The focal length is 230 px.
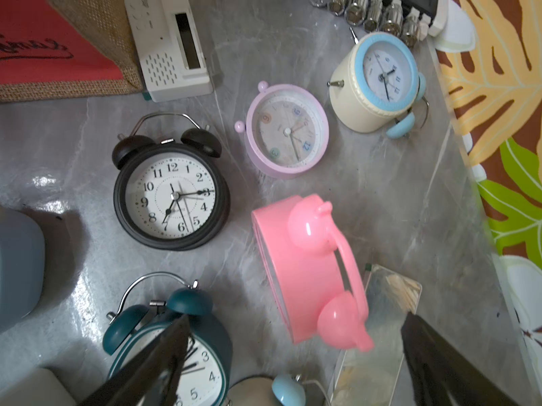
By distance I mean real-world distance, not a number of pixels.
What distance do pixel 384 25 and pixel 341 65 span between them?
0.089m

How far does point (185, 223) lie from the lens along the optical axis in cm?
20.0

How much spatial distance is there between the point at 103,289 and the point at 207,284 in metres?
0.089

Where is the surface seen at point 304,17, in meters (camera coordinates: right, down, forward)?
(0.041, -0.208, 0.270)

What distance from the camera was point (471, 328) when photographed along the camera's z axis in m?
0.280

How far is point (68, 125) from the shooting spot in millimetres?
225

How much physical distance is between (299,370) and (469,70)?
41.7 centimetres

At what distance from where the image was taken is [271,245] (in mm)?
150

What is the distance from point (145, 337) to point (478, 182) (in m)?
0.447

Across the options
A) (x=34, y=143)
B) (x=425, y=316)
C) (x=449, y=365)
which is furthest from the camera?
(x=425, y=316)

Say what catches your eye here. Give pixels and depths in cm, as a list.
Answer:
- lilac clock (287, 131): 22.9 cm
- pink alarm clock (305, 267): 14.2 cm

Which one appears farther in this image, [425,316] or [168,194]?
[425,316]

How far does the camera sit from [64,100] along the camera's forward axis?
0.742 ft

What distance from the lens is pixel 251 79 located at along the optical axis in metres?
0.255

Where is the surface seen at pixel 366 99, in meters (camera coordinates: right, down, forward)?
(0.095, -0.096, 0.219)

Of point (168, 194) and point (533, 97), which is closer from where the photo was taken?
point (168, 194)

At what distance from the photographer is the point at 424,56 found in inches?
11.63

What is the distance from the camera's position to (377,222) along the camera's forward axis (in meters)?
0.267
